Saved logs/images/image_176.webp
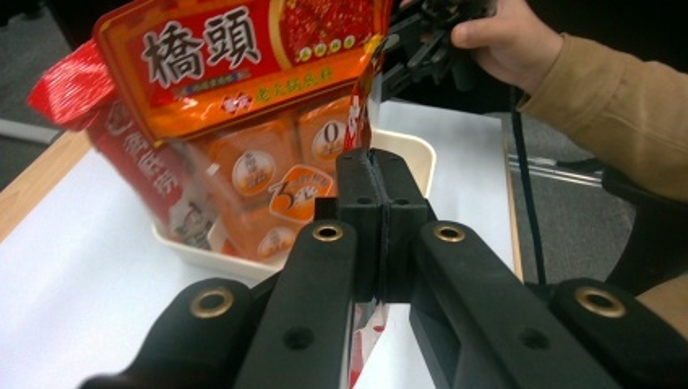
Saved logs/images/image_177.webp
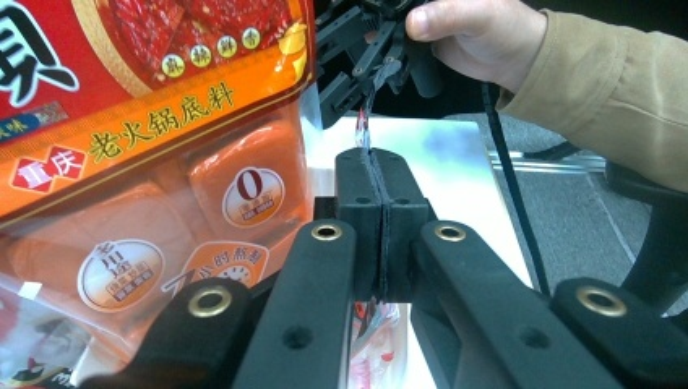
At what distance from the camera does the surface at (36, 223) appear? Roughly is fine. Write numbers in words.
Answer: thirteen centimetres
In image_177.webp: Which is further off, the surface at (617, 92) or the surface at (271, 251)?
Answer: the surface at (617, 92)
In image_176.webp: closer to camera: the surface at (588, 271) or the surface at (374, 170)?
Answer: the surface at (374, 170)
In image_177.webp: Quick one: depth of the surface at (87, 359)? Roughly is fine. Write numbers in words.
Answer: eighteen centimetres
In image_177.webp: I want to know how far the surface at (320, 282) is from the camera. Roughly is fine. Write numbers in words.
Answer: six centimetres
